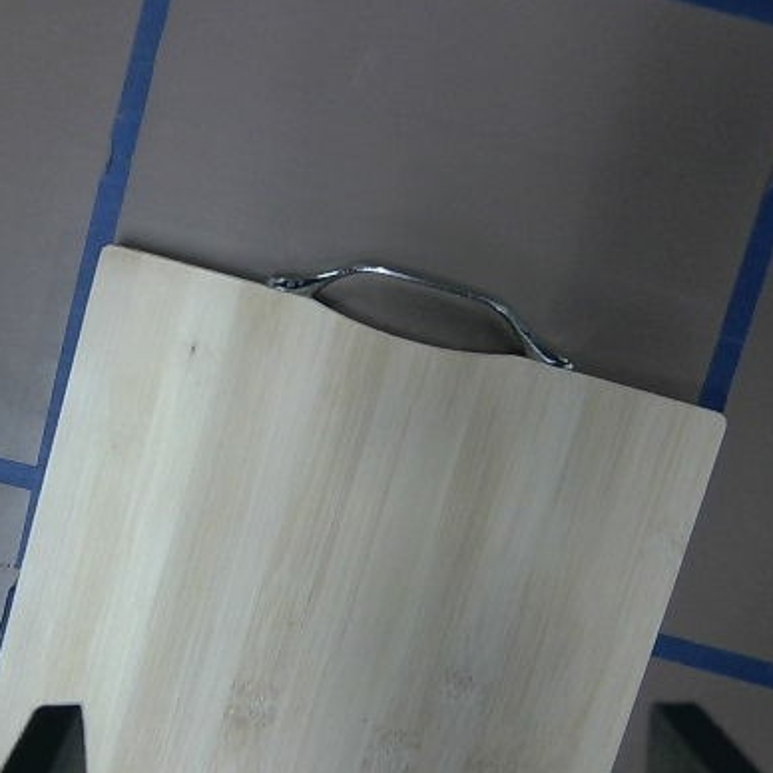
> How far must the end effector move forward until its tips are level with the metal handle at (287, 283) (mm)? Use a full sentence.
The forward offset of the metal handle at (287, 283) from the gripper's fingertips along the tool axis is 200 millimeters.
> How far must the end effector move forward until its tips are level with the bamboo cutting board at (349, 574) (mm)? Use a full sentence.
The forward offset of the bamboo cutting board at (349, 574) from the gripper's fingertips along the tool axis is 187 millimeters.
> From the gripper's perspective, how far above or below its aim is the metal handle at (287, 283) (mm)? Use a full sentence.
In the wrist camera image, the vertical offset of the metal handle at (287, 283) from the gripper's pointing line is 79 millimeters up.
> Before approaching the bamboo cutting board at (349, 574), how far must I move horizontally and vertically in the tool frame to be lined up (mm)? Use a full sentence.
The sideways and vertical offset from the gripper's axis to the bamboo cutting board at (349, 574) is 10 millimeters right and 31 millimeters down.
